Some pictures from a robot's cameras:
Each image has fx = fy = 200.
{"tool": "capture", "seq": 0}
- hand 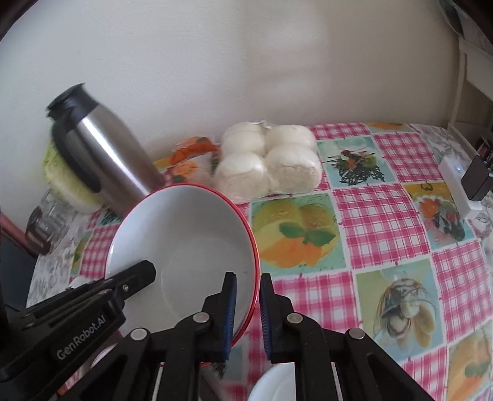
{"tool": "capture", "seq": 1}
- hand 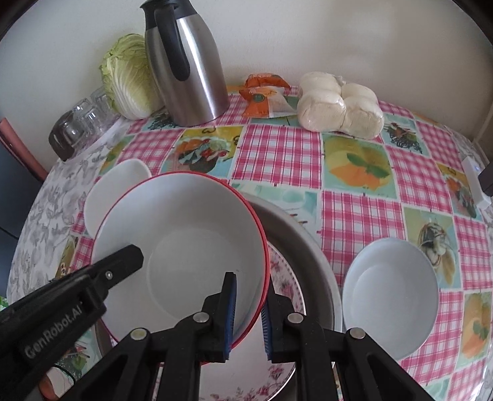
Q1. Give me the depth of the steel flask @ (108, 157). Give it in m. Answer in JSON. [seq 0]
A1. {"answer_m": 0.265}

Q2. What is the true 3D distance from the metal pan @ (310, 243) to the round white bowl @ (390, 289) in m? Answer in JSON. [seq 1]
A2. {"answer_m": 0.107}

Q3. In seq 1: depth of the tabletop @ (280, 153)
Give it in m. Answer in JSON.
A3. {"answer_m": 0.295}

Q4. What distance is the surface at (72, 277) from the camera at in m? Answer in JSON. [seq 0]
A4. {"answer_m": 0.303}

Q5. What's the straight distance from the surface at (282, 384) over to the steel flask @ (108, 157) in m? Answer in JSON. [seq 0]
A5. {"answer_m": 0.371}

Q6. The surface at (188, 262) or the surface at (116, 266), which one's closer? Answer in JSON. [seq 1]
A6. {"answer": "surface at (116, 266)"}

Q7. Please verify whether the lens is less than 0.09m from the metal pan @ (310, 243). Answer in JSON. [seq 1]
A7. {"answer": false}

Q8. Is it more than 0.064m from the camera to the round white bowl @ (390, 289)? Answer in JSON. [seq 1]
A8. {"answer": true}

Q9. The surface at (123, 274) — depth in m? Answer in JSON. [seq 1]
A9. {"answer_m": 0.109}

